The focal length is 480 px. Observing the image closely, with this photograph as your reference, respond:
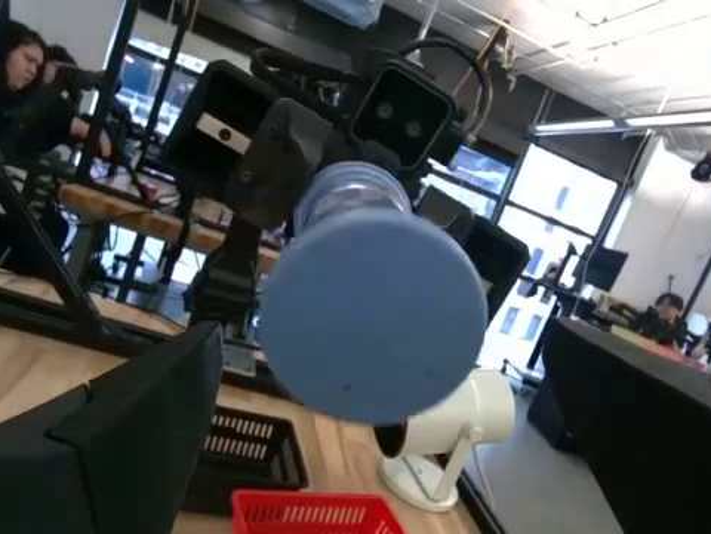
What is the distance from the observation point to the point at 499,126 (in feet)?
14.989

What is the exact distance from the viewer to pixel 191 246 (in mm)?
1581

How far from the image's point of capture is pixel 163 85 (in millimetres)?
2388

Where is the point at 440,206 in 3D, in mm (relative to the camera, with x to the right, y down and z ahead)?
(40, -29, 230)

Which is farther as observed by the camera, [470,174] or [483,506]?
[470,174]

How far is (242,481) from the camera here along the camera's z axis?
428 mm

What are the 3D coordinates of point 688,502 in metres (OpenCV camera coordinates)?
(0.048, 0.034, 0.070)

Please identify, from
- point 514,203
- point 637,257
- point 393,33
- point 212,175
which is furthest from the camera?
point 514,203

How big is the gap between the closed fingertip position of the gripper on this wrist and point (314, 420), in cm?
59.8

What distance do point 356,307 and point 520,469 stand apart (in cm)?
294.0

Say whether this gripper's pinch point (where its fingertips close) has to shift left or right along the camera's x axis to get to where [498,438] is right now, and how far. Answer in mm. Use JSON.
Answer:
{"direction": "right", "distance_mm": 163}

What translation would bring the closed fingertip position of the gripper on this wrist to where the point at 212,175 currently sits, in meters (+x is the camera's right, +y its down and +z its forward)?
(-0.079, -0.062, 0.125)

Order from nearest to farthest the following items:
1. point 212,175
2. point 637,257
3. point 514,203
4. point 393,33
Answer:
point 212,175 < point 393,33 < point 637,257 < point 514,203

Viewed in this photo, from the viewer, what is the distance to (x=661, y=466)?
75 mm

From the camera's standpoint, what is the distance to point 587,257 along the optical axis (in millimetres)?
3802

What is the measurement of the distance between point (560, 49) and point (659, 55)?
0.745 m

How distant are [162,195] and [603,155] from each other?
14.334 feet

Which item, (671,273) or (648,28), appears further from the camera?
(671,273)

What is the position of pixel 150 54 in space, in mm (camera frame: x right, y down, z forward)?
(-1480, -1532, 3428)

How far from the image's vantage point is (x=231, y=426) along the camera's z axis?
51.6 centimetres

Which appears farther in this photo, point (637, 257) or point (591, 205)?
point (591, 205)

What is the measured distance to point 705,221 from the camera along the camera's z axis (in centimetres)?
419.0

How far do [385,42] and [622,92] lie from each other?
2.021 meters

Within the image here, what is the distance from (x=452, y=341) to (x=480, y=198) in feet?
15.850

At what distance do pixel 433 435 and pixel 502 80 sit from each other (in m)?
4.583

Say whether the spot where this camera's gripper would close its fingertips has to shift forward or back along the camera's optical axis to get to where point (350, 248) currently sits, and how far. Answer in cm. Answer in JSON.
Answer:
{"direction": "back", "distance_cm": 2.6}

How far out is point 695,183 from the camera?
4.367 meters
